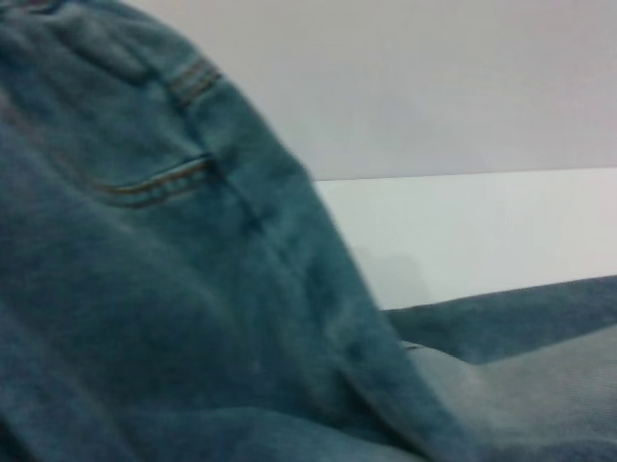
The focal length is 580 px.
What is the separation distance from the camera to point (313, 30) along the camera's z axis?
39.5cm

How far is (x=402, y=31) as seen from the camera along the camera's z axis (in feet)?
1.193

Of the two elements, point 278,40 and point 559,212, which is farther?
point 278,40

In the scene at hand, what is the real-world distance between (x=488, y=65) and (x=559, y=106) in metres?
0.048

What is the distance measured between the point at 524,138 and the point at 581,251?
9.1 centimetres

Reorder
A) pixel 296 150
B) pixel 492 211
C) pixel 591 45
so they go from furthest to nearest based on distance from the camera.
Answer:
pixel 296 150
pixel 492 211
pixel 591 45

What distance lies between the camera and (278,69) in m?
0.431

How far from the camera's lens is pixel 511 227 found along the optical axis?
347mm

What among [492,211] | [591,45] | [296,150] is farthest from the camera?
[296,150]

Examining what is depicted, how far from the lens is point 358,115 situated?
0.421 metres

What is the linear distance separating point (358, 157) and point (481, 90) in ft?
0.372

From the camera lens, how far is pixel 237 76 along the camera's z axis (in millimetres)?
455

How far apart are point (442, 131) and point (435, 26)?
0.234 ft

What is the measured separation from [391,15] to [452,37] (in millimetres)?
40

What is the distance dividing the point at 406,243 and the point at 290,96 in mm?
151

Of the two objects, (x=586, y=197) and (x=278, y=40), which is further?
(x=278, y=40)

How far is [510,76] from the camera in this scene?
347 millimetres

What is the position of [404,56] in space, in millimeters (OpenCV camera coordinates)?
(56, -113, 374)

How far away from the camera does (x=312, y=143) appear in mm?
461

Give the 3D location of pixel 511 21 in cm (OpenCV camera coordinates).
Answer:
(10.8, -11.8, 32.8)

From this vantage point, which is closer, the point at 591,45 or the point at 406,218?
the point at 591,45

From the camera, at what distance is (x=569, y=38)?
318 millimetres

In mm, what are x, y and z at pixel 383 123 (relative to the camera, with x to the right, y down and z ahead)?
(47, -78, 415)
